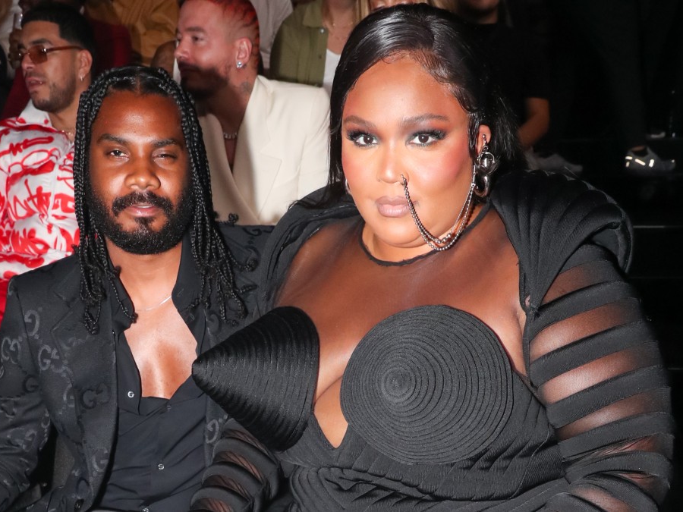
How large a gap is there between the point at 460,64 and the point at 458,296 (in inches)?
15.8

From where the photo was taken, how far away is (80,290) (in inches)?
85.6

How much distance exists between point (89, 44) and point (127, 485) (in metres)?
1.99

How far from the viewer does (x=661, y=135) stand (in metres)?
4.79

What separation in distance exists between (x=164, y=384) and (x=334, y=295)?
2.05 feet

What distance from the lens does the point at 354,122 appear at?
1590 mm

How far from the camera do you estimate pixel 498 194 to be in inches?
62.4

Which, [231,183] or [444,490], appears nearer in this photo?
[444,490]

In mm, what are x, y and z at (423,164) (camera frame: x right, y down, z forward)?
(139, -156, 1547)

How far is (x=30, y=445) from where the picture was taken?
212 centimetres

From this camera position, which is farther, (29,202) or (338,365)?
(29,202)

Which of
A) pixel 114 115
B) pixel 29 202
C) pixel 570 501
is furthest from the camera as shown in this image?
pixel 29 202

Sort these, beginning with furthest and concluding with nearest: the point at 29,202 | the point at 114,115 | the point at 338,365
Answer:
the point at 29,202 → the point at 114,115 → the point at 338,365

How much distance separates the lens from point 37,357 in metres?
2.11

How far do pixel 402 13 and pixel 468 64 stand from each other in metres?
0.15

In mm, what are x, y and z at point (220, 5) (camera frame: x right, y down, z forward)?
(-455, -942, 3409)

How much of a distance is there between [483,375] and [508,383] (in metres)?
0.04

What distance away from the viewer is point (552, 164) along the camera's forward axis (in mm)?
3560

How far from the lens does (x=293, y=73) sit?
389 cm

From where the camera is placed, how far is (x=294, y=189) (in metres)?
3.27

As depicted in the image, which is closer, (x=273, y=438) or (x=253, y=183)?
(x=273, y=438)

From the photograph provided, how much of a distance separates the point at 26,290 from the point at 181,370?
0.42 metres

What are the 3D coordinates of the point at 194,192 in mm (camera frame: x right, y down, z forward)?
(-363, -158, 2244)
